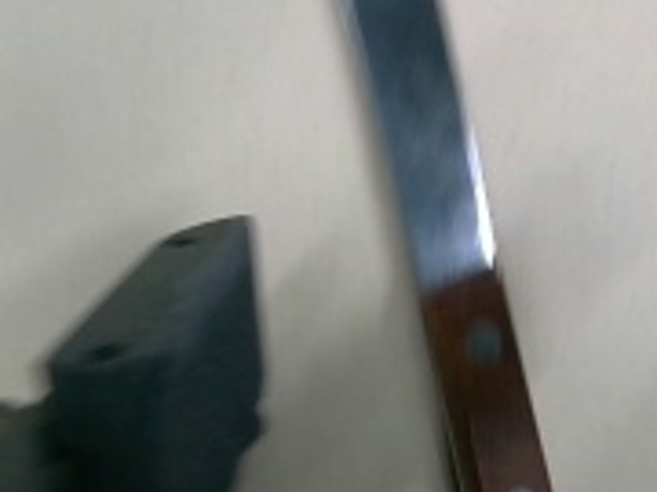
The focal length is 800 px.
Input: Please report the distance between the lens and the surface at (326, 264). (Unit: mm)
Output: 120 millimetres
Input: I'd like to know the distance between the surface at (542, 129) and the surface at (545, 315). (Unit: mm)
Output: 30 millimetres
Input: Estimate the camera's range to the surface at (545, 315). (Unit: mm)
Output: 125 millimetres
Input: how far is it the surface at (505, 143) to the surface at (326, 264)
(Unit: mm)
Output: 34 millimetres
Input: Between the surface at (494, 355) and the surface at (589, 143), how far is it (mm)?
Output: 38 millimetres
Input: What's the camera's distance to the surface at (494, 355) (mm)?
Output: 122 millimetres
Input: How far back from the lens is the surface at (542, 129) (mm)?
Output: 125 millimetres
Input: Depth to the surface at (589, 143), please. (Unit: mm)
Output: 126 millimetres
